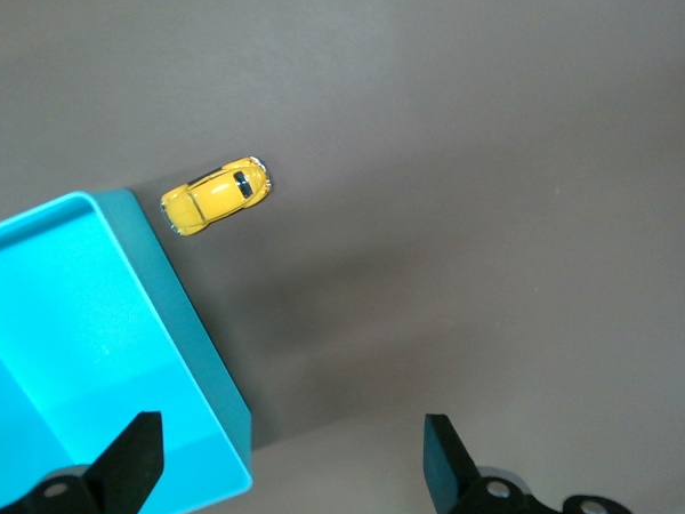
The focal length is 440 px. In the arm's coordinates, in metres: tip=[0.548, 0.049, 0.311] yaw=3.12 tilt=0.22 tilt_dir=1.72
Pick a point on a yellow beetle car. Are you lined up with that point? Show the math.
Yellow beetle car: at (232, 189)
Going straight down, the gripper lands at: (301, 224)
Gap right in the picture ~ -0.062 m
Gap up in the picture ~ 0.044 m
Picture right, in the arm's axes = (cos(yaw), sin(yaw)) = (cos(3.12), sin(3.12)) = (-1.000, 0.022)
Picture up, in the arm's axes = (-sin(yaw), cos(yaw)) = (-0.022, -1.000)
Move = gap right * picture right + gap up * picture up = -0.062 * (-1.000, 0.022) + 0.044 * (-0.022, -1.000) = (0.061, -0.045) m
Goal = tip + move = (0.548, 0.049) + (0.061, -0.045) = (0.609, 0.004) m
Length of the move = sqrt(0.061**2 + (-0.045)**2) = 0.076 m
Lined up (within 0.02 m)? 0.076 >= 0.02, so no
